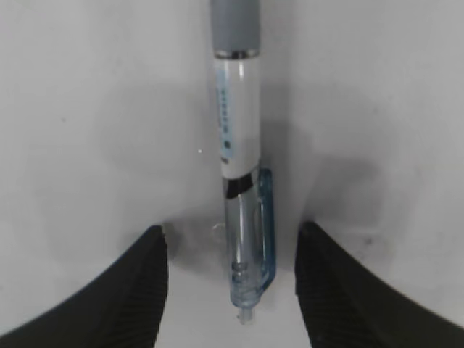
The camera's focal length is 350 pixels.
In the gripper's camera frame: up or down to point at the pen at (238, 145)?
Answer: up
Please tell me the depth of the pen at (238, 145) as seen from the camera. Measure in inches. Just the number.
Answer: 4
